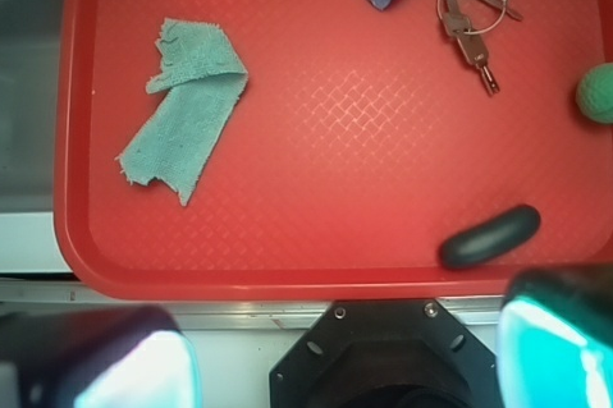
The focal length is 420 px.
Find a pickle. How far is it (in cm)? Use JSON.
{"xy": [492, 238], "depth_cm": 28.1}
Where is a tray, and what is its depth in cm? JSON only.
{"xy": [346, 260], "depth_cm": 30.1}
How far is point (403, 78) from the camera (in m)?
0.313
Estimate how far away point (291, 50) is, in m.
0.314
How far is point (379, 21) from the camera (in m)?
0.316
